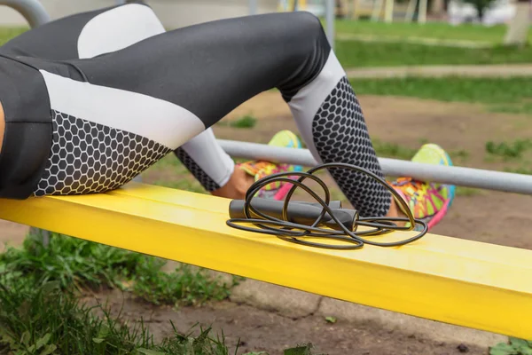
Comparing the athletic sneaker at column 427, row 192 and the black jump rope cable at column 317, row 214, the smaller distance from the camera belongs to the black jump rope cable.
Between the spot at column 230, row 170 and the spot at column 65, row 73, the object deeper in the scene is the spot at column 230, row 170.
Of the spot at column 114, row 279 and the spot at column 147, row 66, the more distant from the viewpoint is the spot at column 114, row 279.
